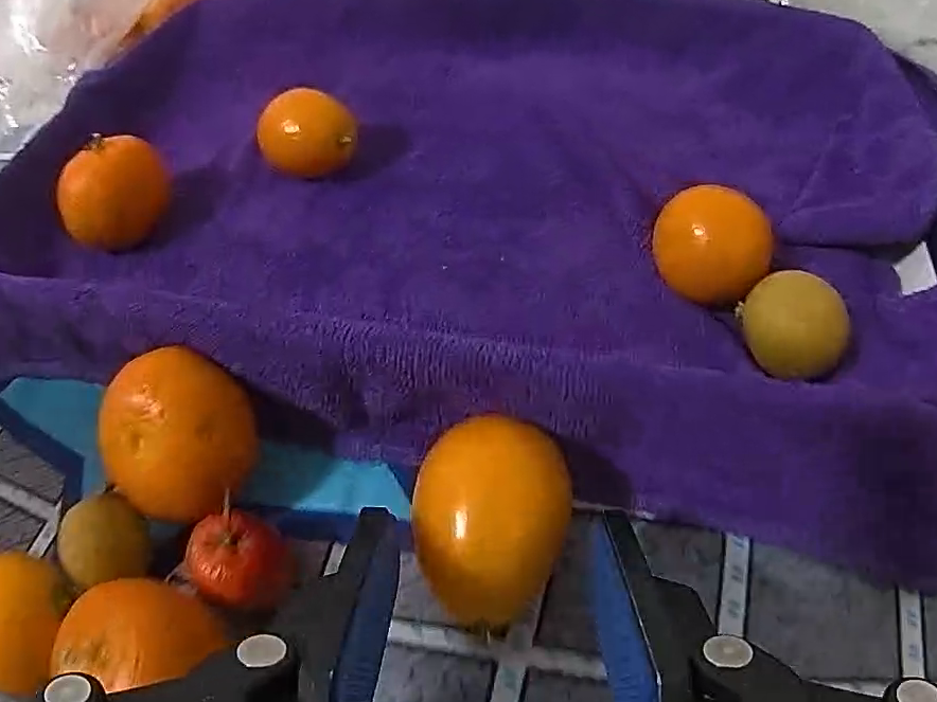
(1) How wide does the yellowish fruit at [491, 493] measure, in cm? Answer in JSON.
Solution: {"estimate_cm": 2.9}
(2) what depth is the yellowish-green fruit at [103, 532] at
Give it in cm. Answer in JSON.
Solution: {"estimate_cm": 12.5}
(3) Depth to the yellowish fruit at [491, 493], please. Give it in cm. Answer in JSON.
Solution: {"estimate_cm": 11.4}
(4) Checking: how far is the small red fruit at [239, 560] from the yellowish-green fruit at [103, 532], in cm? Answer in JSON.
Solution: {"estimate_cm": 3.6}
